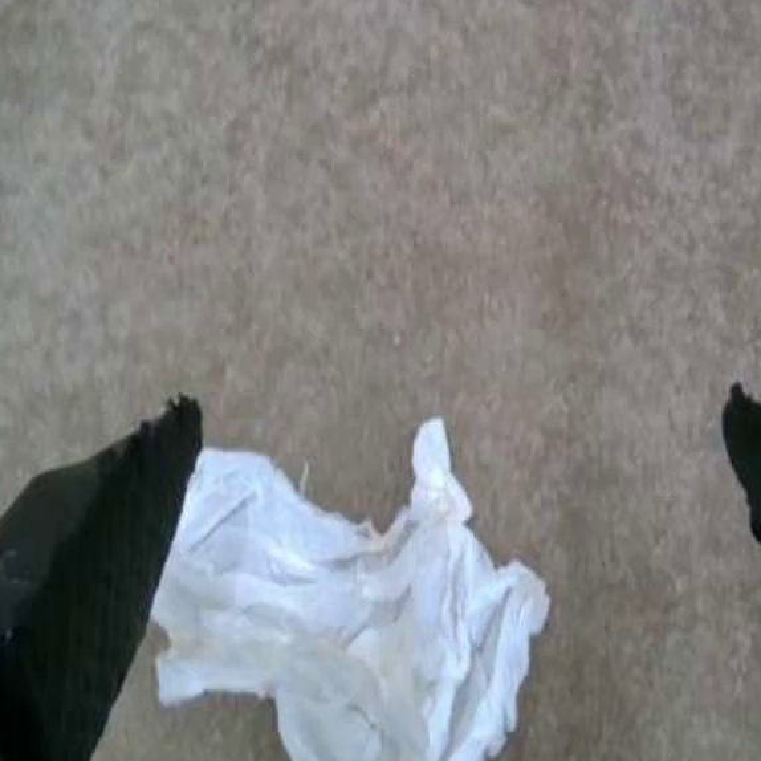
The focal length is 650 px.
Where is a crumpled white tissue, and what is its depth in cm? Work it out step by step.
Position in the image: (362, 622)
Endpoints: (156, 662), (546, 618)
Size in pixels = √((546 - 156)² + (662 - 618)²) = 392 px
Physical size ≈ 10.5 cm
Distance = focal length · physical size / size in pixels = 650 · 10.5 / 392 = 17.4 cm
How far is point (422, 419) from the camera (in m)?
0.206
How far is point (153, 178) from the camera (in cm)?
22.9
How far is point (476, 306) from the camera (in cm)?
22.0
